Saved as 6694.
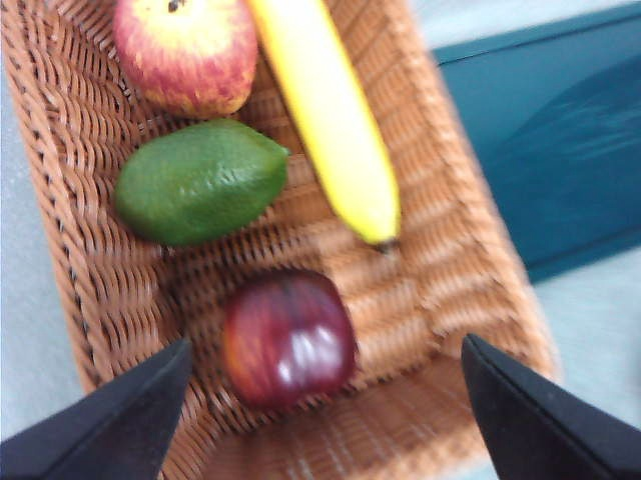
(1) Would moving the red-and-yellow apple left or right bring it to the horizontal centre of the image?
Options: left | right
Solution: right
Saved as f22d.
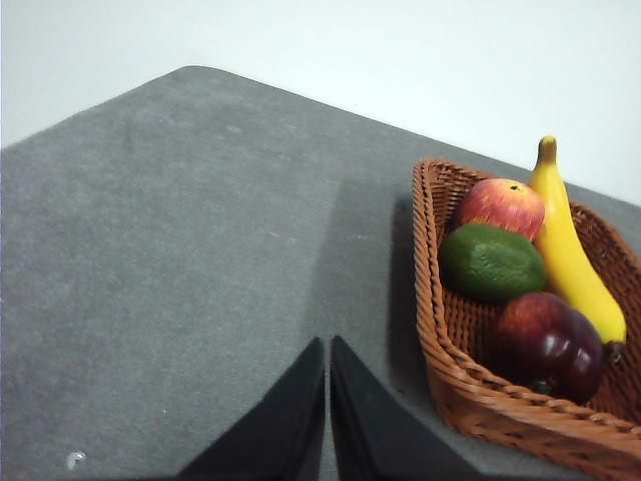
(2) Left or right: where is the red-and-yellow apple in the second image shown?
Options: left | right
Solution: right
